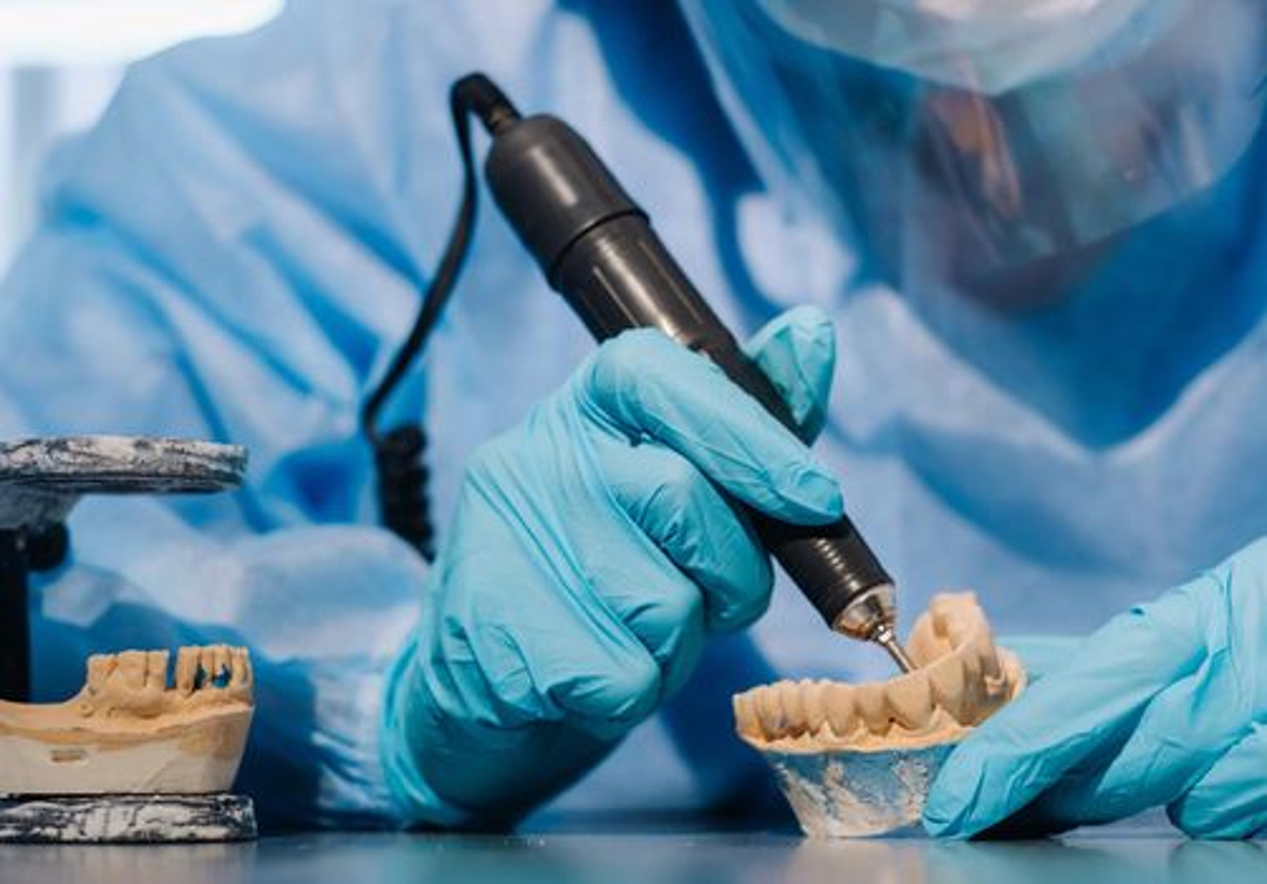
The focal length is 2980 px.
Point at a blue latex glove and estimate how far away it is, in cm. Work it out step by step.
Pixel: (596, 567)
Edges: (405, 804), (808, 309)
Span in pixels = √((808 - 405)² + (804 - 309)²) = 638 px
Physical span ≈ 15.5 cm
Distance = focal length · physical span / span in pixels = 2980 · 15.5 / 638 = 72.4 cm
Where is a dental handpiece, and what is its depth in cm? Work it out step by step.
Pixel: (662, 299)
Edges: (475, 77), (909, 668)
Span in pixels = √((909 - 475)² + (668 - 77)²) = 733 px
Physical span ≈ 18.0 cm
Distance = focal length · physical span / span in pixels = 2980 · 18.0 / 733 = 73.2 cm
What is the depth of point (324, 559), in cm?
84.9
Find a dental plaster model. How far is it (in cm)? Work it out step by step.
Pixel: (882, 726)
Edges: (783, 789), (1005, 650)
Span in pixels = √((1005 - 783)² + (789 - 650)²) = 262 px
Physical span ≈ 5.9 cm
Distance = focal length · physical span / span in pixels = 2980 · 5.9 / 262 = 67.1 cm
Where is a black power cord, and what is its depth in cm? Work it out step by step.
Pixel: (412, 438)
Edges: (392, 529), (483, 79)
Span in pixels = √((483 - 392)² + (529 - 79)²) = 459 px
Physical span ≈ 13.7 cm
Distance = focal length · physical span / span in pixels = 2980 · 13.7 / 459 = 88.9 cm
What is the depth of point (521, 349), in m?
0.901
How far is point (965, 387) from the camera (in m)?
0.844
